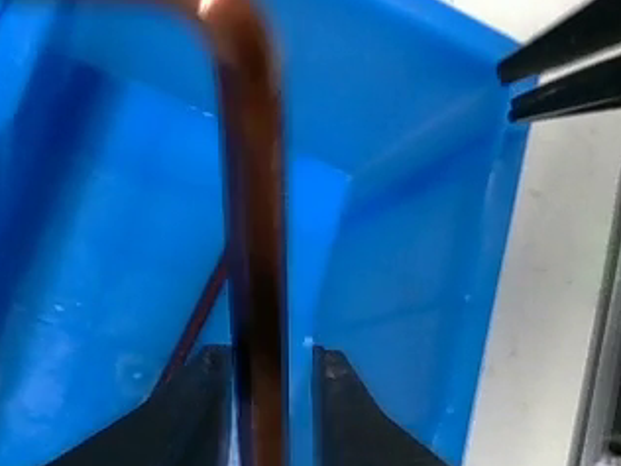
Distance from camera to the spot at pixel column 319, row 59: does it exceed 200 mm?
Yes
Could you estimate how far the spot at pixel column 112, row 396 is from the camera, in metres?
0.281 m or so.
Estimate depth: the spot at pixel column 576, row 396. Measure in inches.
14.5 in.
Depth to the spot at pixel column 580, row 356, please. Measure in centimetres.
Approximately 37.4 cm.
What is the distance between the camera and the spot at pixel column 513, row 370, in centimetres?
Around 35.7 cm.
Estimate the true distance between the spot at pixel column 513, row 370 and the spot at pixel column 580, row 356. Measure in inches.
Roughly 1.6 in.
